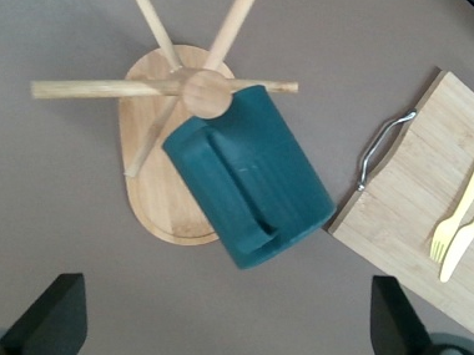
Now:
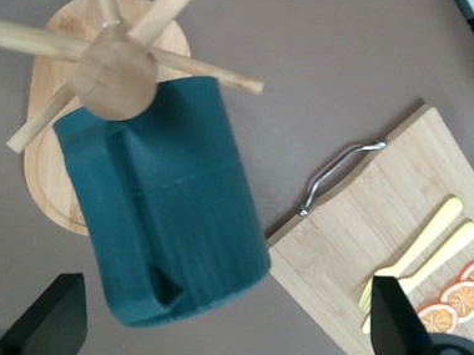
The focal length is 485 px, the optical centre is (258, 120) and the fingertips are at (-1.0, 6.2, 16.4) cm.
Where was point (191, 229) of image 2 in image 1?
[272, 187]
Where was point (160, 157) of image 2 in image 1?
[240, 144]
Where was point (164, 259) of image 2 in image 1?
[258, 211]
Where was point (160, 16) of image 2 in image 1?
[220, 51]
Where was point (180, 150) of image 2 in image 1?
[252, 136]
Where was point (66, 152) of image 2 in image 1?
[179, 156]
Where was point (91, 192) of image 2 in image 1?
[204, 173]
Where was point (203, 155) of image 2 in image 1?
[268, 137]
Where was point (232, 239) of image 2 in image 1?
[302, 190]
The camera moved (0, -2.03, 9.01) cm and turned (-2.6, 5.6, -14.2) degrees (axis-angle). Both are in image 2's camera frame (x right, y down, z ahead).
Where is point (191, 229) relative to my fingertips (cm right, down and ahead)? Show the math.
In image 1: (272, 187)
Lens distortion: small
Without the rotation = (272, 187) rotated by (2.6, -5.6, 14.2) degrees = (211, 161)
Shift in y = 161 - 229 = -68 px
Pixels from centre = 161 - 120 = 41 px
Depth = (focal length * move down - pixels from centre * move ahead) / shift = (485 * (-2.03) - 41 * 9.01) / (-68) = (-984.55 - 369.41) / (-68) = -1353.96 / (-68) = 19.9 cm
Right of the camera = (x - centre x) * depth / focal length = (191 - 258) * 19.9 / 485 = -2.7 cm
Down from the camera = (y - centre y) * depth / focal length = (229 - 120) * 19.9 / 485 = 4.5 cm
Offset = (right, down, depth) - fingertips = (-2.7, 4.5, 19.9) - (-1.0, 6.2, 16.4) = (-1.7, -1.7, 3.5) cm
Between the fingers? no
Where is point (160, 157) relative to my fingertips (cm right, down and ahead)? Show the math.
In image 1: (240, 144)
Lens distortion: small
Without the rotation = (240, 144) rotated by (2.6, -5.6, 14.2) degrees = (190, 111)
Shift in y = 111 - 157 = -46 px
Pixels from centre = 111 - 120 = -9 px
Depth = (focal length * move down - pixels from centre * move ahead) / shift = (485 * (-2.03) - (-9) * 9.01) / (-46) = (-984.55 - (-81.09)) / (-46) = -903.46 / (-46) = 19.6 cm
Right of the camera = (x - centre x) * depth / focal length = (160 - 258) * 19.6 / 485 = -4.0 cm
Down from the camera = (y - centre y) * depth / focal length = (157 - 120) * 19.6 / 485 = 1.5 cm
Offset = (right, down, depth) - fingertips = (-4.0, 1.5, 19.6) - (-1.0, 6.2, 16.4) = (-3.0, -4.7, 3.2) cm
Between the fingers? no
